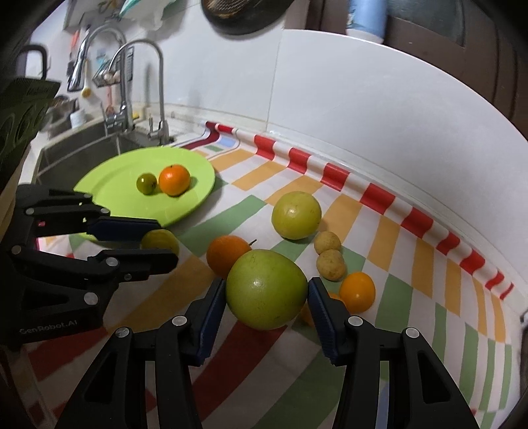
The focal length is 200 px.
Input: To have a horizontal scan of the image reach the yellow-green tomato at pixel (162, 239) before the small orange at pixel (357, 292), should it begin at the left or right edge? Answer in JSON.
Output: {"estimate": "left"}
Input: The small green tomato at pixel (146, 183) is bigger than the yellow-green fruit at pixel (296, 214) in real life: true or false? Answer in JSON.
Output: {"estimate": "false"}
Input: To put the lime-green plate at pixel (109, 178) at the image centre by sliding the object itself, should it move left or right? Answer in JSON.
Output: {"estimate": "right"}
